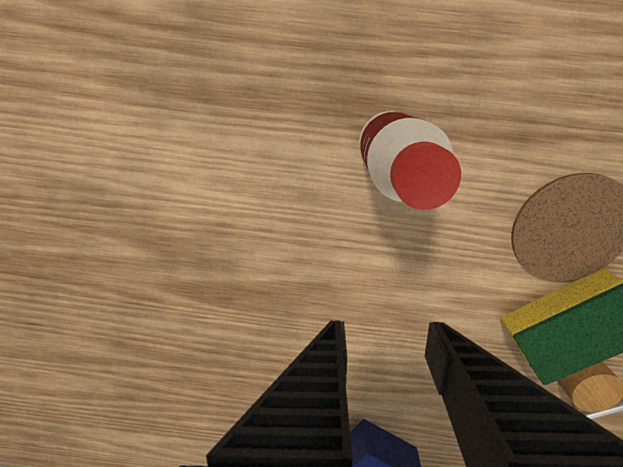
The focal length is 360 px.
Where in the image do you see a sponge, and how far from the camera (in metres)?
(570, 327), 0.299 metres

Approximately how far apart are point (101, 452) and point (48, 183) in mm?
332

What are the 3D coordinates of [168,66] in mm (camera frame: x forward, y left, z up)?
(274, 108, 126)

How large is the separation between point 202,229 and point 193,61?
0.14 metres

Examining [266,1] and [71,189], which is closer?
[266,1]

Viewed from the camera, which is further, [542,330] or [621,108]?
[542,330]

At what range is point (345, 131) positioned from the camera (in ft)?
0.93

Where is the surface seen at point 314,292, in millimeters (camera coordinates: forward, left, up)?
(338, -3, -55)

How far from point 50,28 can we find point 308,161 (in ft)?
0.70

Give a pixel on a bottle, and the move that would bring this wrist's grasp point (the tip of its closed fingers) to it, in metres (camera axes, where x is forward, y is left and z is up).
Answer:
[409, 160], offset (0.036, -0.018, 0.070)

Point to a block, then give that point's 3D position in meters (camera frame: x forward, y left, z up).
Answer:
(381, 448), at (0.369, -0.071, -0.219)

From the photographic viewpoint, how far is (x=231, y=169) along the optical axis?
300 mm

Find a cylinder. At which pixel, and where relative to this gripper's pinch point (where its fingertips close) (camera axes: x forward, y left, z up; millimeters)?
[594, 388], offset (201, -230, -104)

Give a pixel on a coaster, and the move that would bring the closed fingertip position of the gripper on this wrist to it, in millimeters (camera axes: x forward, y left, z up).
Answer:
[570,227], offset (170, -186, 42)

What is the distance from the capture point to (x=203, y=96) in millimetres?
280

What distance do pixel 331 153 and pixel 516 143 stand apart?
0.465 feet

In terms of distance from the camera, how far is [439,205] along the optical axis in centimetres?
17.0

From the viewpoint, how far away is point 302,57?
266mm

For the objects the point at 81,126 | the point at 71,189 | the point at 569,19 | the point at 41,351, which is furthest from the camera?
the point at 41,351

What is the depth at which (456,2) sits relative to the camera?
0.25 metres

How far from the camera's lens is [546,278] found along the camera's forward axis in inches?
12.38

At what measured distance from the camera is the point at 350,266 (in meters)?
0.33
